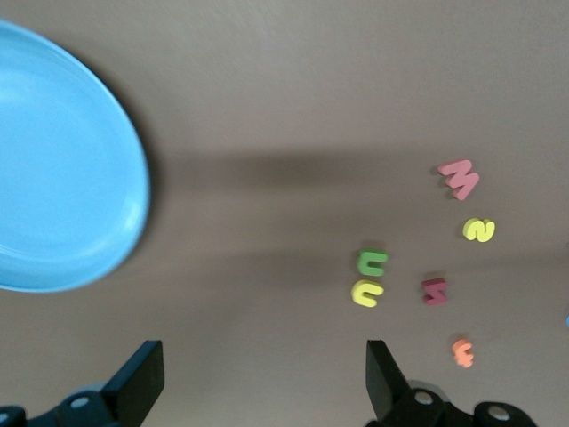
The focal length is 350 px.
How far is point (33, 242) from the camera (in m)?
0.284
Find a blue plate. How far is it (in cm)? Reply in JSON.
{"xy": [74, 169], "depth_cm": 26.7}
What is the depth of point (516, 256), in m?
0.324
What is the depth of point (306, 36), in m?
0.251
